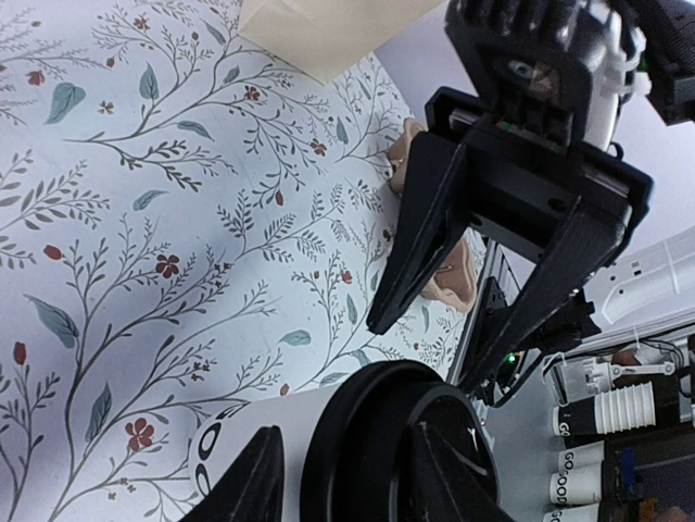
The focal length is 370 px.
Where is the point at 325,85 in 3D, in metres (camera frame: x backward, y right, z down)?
(-0.357, -0.020, -0.177)

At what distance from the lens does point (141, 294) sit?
16.7 cm

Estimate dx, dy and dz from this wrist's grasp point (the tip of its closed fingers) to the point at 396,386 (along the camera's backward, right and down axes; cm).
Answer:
(-1.5, 1.6, -1.1)

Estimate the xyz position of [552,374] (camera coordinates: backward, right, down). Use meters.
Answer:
(-0.691, 0.451, 0.258)

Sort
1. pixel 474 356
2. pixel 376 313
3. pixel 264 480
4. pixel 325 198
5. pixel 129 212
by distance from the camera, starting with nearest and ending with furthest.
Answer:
pixel 264 480 < pixel 376 313 < pixel 129 212 < pixel 325 198 < pixel 474 356

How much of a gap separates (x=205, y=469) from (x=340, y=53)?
1.136 feet

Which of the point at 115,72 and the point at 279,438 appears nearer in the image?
the point at 279,438

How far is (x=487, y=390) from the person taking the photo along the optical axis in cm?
39.4

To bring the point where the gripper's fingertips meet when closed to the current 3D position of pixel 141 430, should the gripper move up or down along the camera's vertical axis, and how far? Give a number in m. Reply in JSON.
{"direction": "down", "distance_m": 0.030}

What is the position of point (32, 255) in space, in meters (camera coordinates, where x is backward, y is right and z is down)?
(-0.128, -0.143, 0.000)

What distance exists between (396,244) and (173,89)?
18.9 cm

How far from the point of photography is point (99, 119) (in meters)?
0.17

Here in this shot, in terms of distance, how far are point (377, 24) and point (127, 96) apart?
0.719ft

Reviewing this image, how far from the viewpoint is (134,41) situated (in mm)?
197

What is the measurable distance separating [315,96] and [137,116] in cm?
19.1

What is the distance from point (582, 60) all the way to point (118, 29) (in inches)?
10.62

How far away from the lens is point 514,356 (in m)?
0.50

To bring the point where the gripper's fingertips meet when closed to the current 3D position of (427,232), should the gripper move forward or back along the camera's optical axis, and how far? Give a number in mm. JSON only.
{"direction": "forward", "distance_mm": 40}

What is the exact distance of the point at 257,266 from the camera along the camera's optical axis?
8.99 inches

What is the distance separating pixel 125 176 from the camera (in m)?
0.18

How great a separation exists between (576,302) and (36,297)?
0.46 metres

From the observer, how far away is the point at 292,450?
0.09 meters

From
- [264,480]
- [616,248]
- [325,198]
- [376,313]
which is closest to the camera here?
[264,480]

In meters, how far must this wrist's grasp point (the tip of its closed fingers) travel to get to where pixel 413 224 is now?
0.08

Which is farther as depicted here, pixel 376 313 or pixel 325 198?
pixel 325 198

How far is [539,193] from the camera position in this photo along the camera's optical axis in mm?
122

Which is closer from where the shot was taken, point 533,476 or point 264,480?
point 264,480
